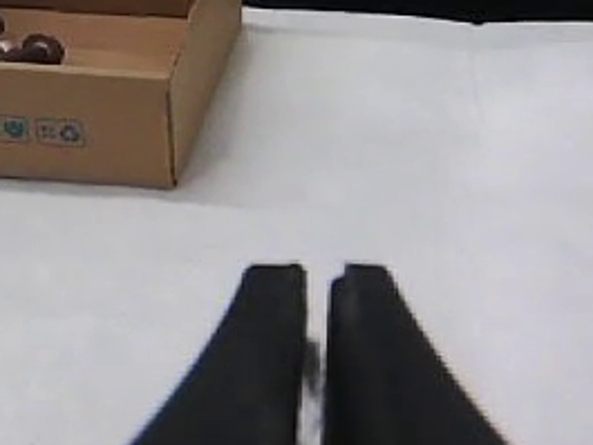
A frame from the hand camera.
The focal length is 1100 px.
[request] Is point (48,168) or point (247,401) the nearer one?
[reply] Point (247,401).
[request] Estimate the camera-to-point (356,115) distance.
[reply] About 49.4 cm.
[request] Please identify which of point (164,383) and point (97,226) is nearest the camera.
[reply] Point (164,383).
